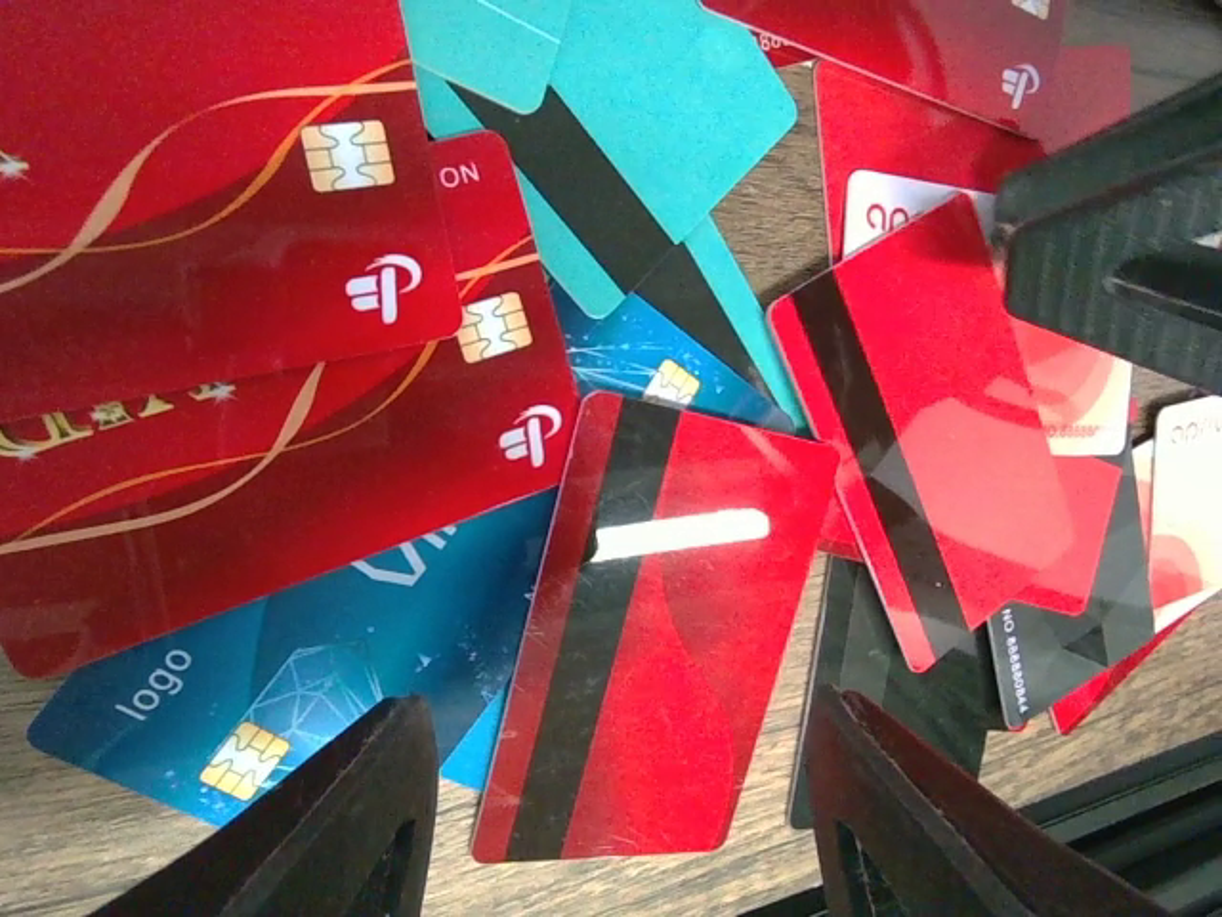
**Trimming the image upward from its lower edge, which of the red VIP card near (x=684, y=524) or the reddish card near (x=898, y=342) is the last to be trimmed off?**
the reddish card

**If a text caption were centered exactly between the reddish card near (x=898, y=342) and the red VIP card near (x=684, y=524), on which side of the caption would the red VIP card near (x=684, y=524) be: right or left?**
left

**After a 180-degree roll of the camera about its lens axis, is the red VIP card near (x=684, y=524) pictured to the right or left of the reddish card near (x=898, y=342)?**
right

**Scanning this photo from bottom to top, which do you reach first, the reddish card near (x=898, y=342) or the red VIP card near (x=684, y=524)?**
the red VIP card

